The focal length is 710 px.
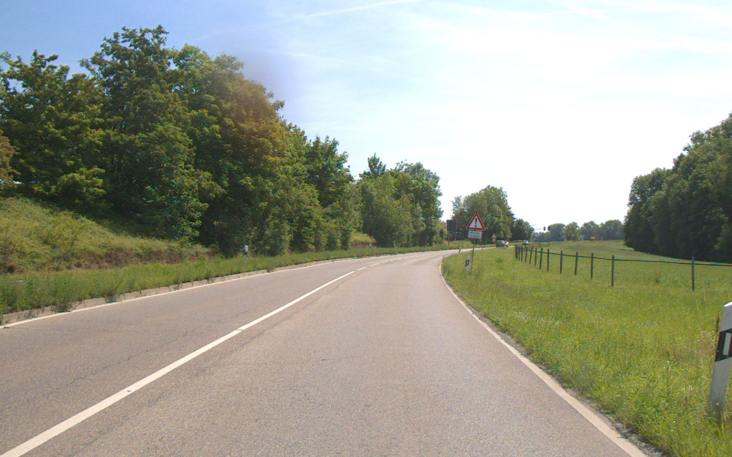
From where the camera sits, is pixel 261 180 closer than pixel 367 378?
No

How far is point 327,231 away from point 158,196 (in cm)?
3370

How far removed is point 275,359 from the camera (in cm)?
882

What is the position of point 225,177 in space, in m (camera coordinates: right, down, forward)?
(-8.11, -2.81, 41.17)

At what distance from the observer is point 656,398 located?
5.93 meters

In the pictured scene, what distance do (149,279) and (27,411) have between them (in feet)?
42.2

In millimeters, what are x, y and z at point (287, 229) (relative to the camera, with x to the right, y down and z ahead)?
(-5603, 75, 51086)

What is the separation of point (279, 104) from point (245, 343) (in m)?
36.9

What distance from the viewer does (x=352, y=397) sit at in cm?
674

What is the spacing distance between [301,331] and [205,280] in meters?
12.4

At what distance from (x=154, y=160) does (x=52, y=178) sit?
467 centimetres

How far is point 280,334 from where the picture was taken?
36.1 ft

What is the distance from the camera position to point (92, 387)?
277 inches

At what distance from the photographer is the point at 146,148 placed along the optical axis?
39.1m

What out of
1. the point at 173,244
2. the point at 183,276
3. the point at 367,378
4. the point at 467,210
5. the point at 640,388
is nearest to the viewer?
the point at 640,388

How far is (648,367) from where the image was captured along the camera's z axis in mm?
7365

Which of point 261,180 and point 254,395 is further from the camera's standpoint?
point 261,180

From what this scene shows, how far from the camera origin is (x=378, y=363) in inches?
339

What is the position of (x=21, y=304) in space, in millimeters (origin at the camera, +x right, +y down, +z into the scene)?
(-6042, 1278, 12613)

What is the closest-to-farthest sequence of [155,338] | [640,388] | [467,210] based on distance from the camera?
[640,388], [155,338], [467,210]

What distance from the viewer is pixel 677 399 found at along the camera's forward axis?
578 cm

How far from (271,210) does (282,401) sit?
134 ft
